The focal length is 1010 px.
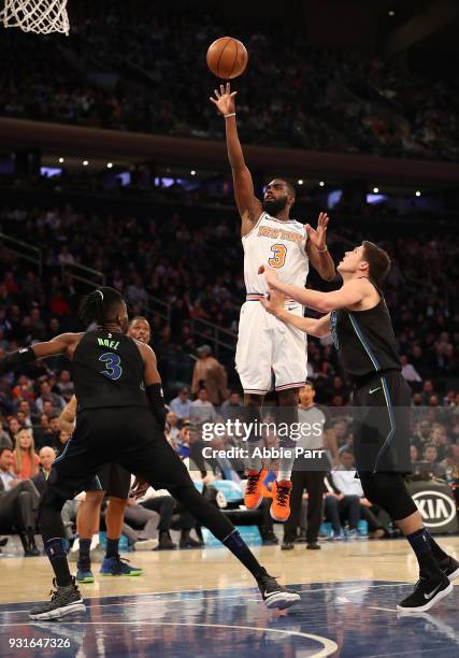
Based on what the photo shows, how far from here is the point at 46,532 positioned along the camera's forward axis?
22.3ft

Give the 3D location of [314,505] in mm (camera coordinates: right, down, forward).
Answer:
(1075, 2238, 12758)

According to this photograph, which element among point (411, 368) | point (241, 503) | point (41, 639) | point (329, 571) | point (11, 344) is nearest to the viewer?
point (41, 639)

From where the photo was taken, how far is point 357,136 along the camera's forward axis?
2964 centimetres

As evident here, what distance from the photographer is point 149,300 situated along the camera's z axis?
22719 millimetres

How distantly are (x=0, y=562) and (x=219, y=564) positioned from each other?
244 centimetres

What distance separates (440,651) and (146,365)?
8.86 ft

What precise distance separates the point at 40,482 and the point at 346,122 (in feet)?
66.3

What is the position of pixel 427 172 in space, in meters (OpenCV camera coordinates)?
(6.00, -4.74, 30.56)

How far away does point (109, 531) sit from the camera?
9.56 metres

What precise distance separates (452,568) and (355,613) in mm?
774

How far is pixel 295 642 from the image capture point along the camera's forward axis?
572 cm

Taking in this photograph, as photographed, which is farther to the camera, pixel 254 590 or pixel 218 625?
pixel 254 590

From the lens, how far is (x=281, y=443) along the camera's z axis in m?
7.98

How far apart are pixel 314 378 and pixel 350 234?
10.1 m

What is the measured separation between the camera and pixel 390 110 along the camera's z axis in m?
31.6

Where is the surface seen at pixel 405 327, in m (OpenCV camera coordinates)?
(4.48, -0.04, 25.64)

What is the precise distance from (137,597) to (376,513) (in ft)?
25.9

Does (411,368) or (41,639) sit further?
(411,368)

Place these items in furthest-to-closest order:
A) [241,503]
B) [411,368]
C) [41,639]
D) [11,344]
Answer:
[411,368]
[11,344]
[241,503]
[41,639]

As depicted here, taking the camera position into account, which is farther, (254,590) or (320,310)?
(254,590)

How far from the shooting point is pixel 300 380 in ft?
25.1

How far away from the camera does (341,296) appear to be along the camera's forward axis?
262 inches
